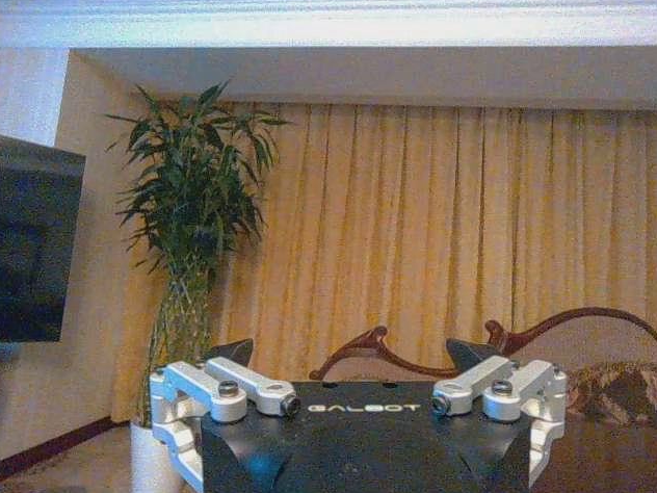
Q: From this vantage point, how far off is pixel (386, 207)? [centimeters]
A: 271.5 cm
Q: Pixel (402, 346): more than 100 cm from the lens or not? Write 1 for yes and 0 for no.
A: 1
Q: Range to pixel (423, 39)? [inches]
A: 78.4 in
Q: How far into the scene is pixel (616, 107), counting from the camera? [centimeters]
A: 252.8 cm
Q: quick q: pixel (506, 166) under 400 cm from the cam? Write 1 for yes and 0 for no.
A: 1
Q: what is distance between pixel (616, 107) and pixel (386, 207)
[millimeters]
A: 1548 mm
